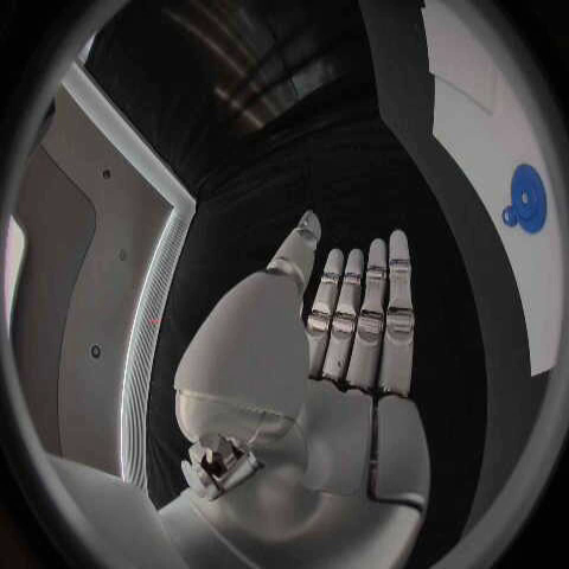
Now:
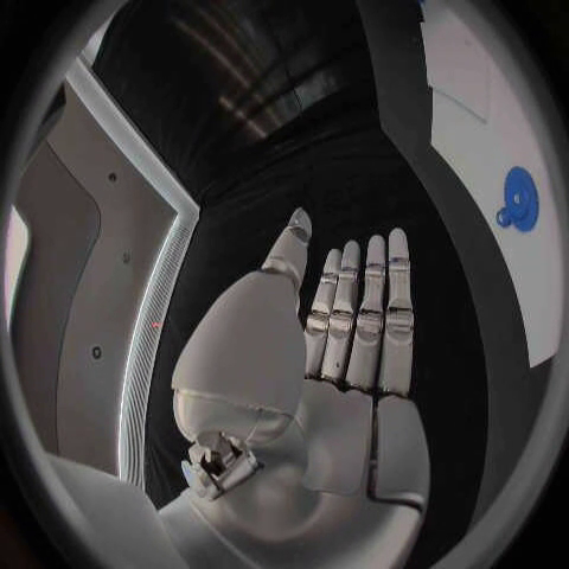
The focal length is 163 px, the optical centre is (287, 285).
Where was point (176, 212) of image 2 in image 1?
[171, 206]
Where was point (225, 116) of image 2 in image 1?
[221, 107]
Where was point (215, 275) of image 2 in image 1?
[212, 270]
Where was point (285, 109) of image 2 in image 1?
[281, 98]
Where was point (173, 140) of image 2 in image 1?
[168, 133]
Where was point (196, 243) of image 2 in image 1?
[192, 237]
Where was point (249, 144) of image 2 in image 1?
[245, 134]
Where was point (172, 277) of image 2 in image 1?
[169, 273]
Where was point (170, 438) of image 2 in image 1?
[171, 435]
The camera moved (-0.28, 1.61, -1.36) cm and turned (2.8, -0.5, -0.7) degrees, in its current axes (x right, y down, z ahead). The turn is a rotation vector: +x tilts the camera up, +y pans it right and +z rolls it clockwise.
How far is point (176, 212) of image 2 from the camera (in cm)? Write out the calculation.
Same point in image 1: (171, 206)
Lens distortion: too large to triangulate
Depth ≈ 155.1 cm
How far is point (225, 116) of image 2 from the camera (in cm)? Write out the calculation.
Same point in image 1: (221, 107)
Lens distortion: too large to triangulate
Depth ≈ 100.4 cm
